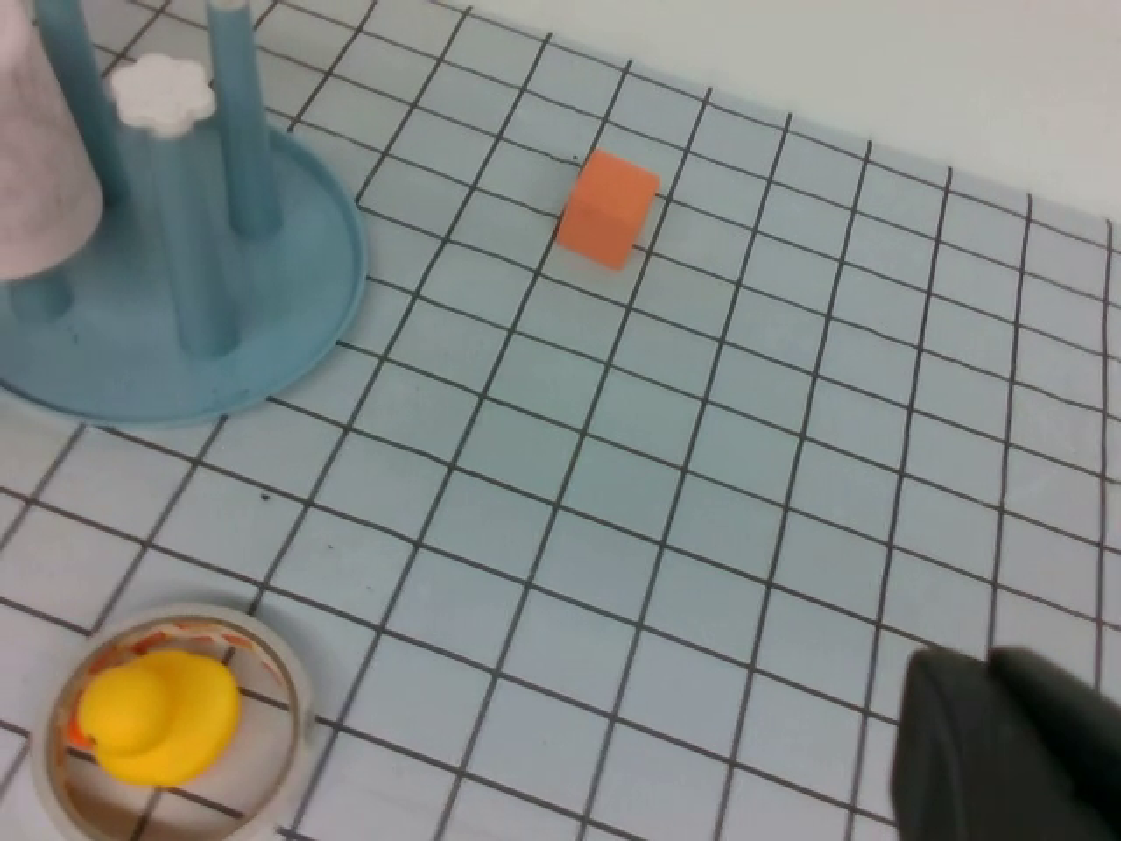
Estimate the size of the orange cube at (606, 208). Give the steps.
Real span ≈ 4.9 cm
Opposite edges: (585, 257), (627, 162)
Apparent span = √((627 − 585)² + (257 − 162)²) = 104 px
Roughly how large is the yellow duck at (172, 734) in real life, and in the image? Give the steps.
Real span ≈ 4.4 cm
Opposite edges: (135, 660), (194, 777)
Apparent span = √((194 − 135)² + (777 − 660)²) = 131 px
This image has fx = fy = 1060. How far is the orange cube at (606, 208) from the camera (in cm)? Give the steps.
Depth = focal length × real span / apparent span = 1060 × 4.9 / 104 = 49.9 cm
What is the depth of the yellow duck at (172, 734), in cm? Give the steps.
Depth = focal length × real span / apparent span = 1060 × 4.4 / 131 = 35.6 cm
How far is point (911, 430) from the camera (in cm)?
50.7
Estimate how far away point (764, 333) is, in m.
0.521
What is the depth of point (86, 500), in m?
0.414
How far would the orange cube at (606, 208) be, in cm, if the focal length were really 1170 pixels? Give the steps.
Depth = focal length × real span / apparent span = 1170 × 4.9 / 104 = 55.1 cm
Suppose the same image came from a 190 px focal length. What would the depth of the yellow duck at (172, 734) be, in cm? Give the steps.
Depth = focal length × real span / apparent span = 190 × 4.4 / 131 = 6.4 cm
